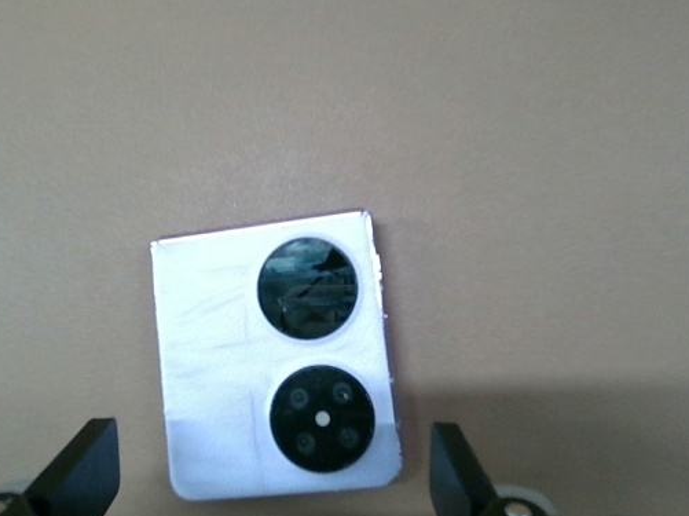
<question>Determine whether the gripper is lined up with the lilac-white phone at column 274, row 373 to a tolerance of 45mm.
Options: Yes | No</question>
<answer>Yes</answer>
